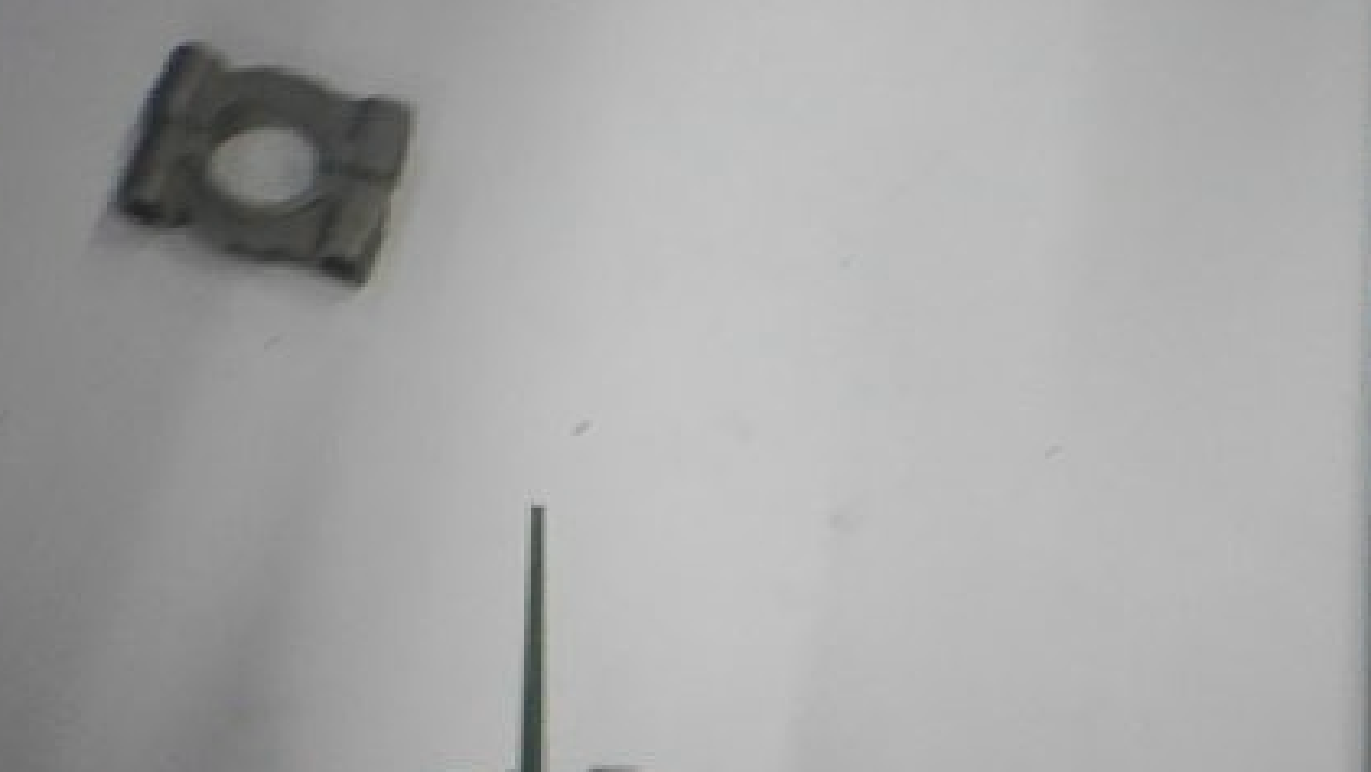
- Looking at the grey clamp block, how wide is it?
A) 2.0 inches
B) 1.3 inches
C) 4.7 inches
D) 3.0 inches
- A)
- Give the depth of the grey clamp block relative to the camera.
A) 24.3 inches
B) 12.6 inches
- B)
